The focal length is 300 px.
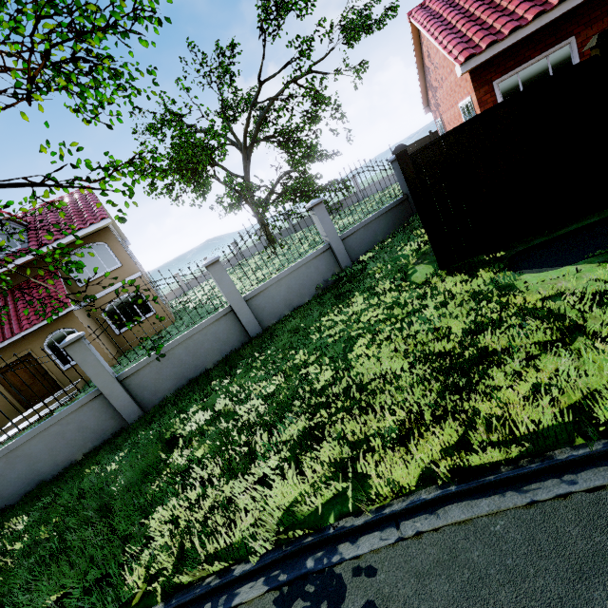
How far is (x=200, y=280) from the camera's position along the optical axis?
33.4 metres

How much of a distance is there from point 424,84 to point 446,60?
247 inches

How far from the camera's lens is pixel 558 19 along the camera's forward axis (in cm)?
821

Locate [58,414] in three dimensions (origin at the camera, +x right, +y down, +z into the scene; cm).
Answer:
(-569, 257, 705)

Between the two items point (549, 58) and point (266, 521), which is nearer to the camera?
point (266, 521)

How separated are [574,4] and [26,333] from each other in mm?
21169

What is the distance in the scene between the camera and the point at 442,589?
84.9 inches

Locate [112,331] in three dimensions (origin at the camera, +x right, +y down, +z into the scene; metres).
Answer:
(-10.17, 1.44, 16.16)

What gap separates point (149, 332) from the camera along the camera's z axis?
1691 centimetres

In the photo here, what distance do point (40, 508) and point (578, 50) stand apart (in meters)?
16.7

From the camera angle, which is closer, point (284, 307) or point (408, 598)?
point (408, 598)

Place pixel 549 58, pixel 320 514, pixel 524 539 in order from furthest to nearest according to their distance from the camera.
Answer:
pixel 549 58 → pixel 320 514 → pixel 524 539

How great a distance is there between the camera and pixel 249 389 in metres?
6.16

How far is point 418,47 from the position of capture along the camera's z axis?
14.0 metres

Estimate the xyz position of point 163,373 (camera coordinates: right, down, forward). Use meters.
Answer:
(-3.67, 1.83, 7.96)

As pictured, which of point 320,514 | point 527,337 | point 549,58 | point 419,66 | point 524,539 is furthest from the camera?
point 419,66

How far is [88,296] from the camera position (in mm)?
6078

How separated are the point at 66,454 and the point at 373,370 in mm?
7594

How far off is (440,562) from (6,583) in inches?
237

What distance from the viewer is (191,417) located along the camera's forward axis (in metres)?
6.11

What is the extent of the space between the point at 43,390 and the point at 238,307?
454 inches

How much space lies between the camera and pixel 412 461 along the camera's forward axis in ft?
9.88

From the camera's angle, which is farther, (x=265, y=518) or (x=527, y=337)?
(x=527, y=337)
